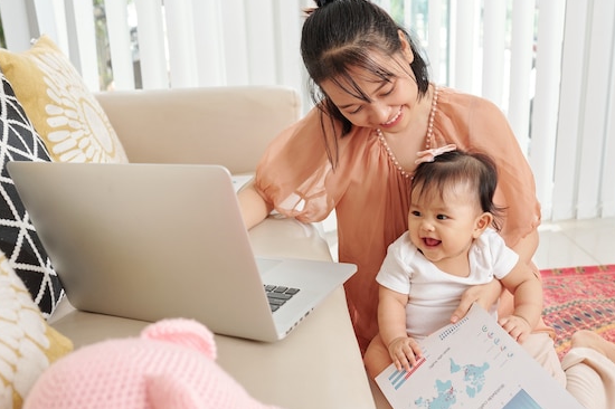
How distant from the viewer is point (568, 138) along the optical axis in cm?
233

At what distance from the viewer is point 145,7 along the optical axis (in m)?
2.07

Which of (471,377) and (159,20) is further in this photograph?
(159,20)

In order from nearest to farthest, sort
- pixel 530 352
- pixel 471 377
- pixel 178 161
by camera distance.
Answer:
1. pixel 471 377
2. pixel 530 352
3. pixel 178 161

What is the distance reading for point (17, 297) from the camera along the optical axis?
738 millimetres

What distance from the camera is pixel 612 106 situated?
2307 mm

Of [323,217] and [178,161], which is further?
[178,161]

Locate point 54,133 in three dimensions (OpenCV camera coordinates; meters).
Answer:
(-0.44, -0.12, 1.13)

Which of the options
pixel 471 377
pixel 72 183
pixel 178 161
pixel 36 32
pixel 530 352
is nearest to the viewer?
pixel 72 183

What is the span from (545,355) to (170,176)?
70cm

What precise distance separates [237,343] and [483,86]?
169 cm

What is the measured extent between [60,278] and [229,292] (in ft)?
1.00

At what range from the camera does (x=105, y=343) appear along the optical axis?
47cm

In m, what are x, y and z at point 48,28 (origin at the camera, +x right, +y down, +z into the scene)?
(-0.80, -0.55, 2.00)

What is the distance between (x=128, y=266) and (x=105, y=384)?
38 cm

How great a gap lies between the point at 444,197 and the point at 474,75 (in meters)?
1.39

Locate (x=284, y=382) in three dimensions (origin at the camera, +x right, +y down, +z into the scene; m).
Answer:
(-0.03, 0.19, 0.71)

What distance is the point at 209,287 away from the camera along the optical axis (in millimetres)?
758

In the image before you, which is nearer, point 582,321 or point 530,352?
point 530,352

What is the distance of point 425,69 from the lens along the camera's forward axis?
116cm

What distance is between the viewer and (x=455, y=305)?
1.07 meters

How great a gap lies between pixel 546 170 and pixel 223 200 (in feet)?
6.44

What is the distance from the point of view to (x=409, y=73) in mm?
1080
